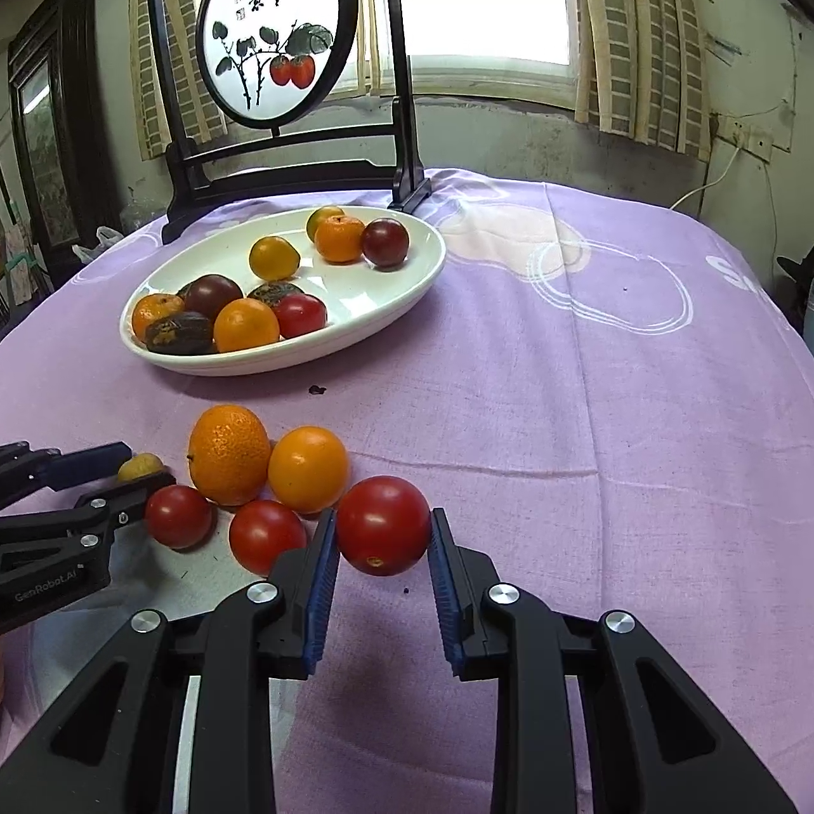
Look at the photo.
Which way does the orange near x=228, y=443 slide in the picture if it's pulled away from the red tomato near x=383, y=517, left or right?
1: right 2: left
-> 2
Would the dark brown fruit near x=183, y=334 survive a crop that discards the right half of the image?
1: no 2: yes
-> 2
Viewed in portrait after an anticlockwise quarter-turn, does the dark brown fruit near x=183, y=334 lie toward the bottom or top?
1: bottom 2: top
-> 1
